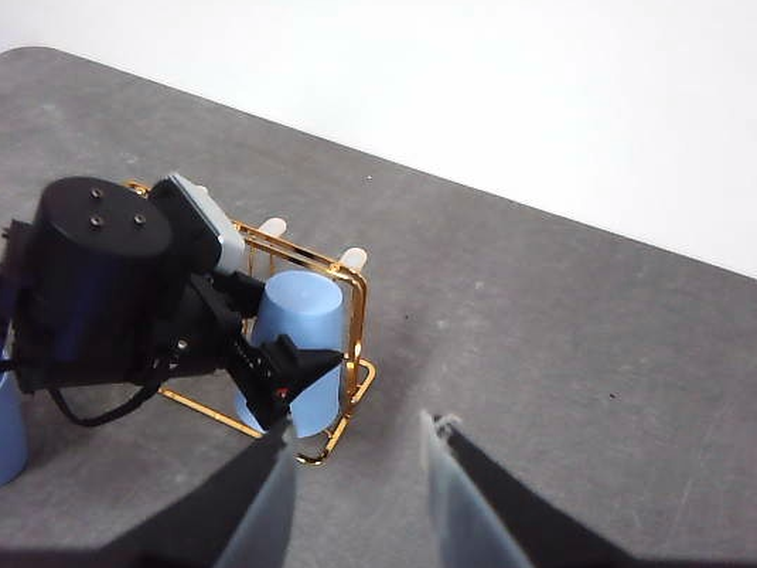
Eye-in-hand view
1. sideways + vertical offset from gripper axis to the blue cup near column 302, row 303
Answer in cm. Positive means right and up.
-4.2, -6.6
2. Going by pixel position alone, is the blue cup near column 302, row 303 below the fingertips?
no
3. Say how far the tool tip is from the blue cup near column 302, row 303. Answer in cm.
26.3
